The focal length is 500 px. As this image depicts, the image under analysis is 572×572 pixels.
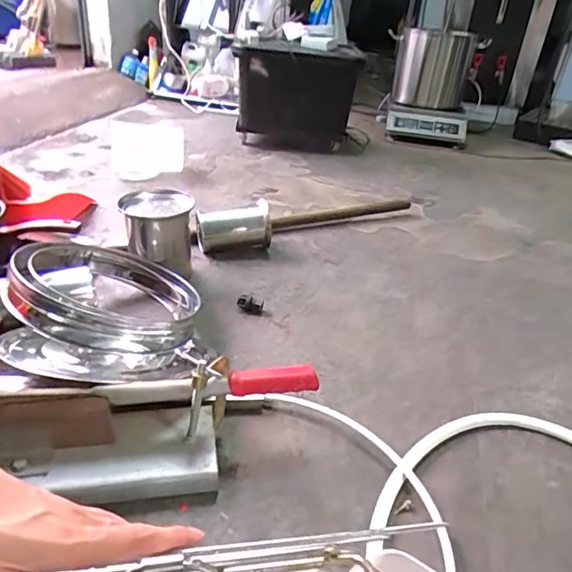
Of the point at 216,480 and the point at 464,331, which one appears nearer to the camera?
the point at 216,480

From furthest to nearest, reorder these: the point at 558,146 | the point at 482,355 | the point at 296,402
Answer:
the point at 558,146, the point at 482,355, the point at 296,402

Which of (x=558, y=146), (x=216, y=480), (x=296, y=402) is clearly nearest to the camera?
(x=216, y=480)

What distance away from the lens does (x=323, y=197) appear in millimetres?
1515

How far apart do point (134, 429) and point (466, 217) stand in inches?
47.50

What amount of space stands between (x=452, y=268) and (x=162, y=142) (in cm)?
100.5

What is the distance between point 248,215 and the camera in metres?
1.179

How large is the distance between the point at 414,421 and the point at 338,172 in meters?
1.169

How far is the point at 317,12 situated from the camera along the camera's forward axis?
2192 millimetres

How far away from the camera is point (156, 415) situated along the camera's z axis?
2.263 feet

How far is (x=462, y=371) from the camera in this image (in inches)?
35.00

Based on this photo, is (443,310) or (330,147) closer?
(443,310)

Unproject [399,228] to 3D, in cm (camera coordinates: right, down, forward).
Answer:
(32.5, -16.4, 141.9)

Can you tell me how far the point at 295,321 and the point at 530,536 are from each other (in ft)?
1.709

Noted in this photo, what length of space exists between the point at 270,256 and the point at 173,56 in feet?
6.007

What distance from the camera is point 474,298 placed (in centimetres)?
107.4

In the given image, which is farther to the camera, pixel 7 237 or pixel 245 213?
pixel 245 213

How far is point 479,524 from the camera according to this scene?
64.0 cm

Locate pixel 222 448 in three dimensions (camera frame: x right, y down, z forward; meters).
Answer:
(-0.089, 0.228, 0.695)

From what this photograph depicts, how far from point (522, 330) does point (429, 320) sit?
18.7 centimetres

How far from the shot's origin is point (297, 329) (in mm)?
947

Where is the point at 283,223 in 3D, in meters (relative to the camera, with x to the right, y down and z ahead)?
(-0.006, -0.175, 1.379)

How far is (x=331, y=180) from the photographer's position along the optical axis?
175.3 centimetres
